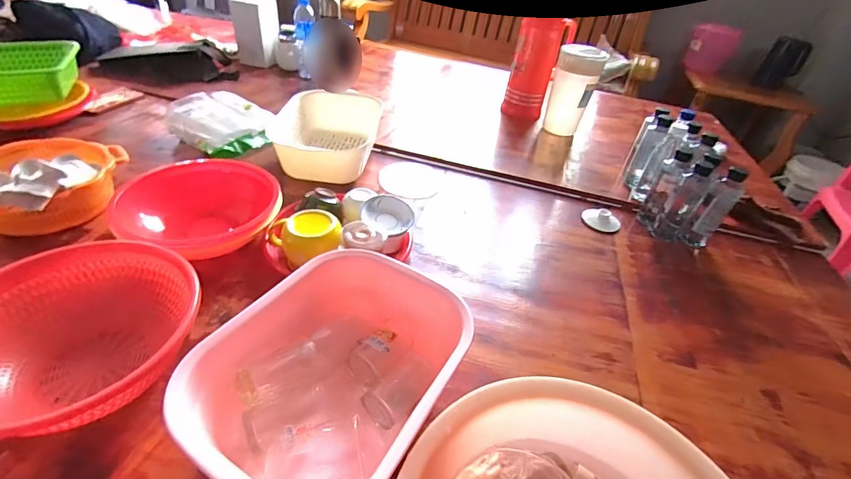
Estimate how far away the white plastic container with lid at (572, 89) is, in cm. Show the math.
Edge pixels: (588, 45), (551, 134)
Actual span ≈ 28.0 cm
Apparent span = √((588 − 551)² + (134 − 45)²) = 96 px
Focal length ≈ 400 px
Depth = focal length × actual span ÷ apparent span = 400 × 28.0 ÷ 96 = 116.7 cm
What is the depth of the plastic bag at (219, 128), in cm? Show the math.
Edge pixels: (173, 101), (263, 146)
Actual span ≈ 24.6 cm
Apparent span = √((263 − 173)² + (146 − 101)²) = 101 px
Depth = focal length × actual span ÷ apparent span = 400 × 24.6 ÷ 101 = 97.4 cm
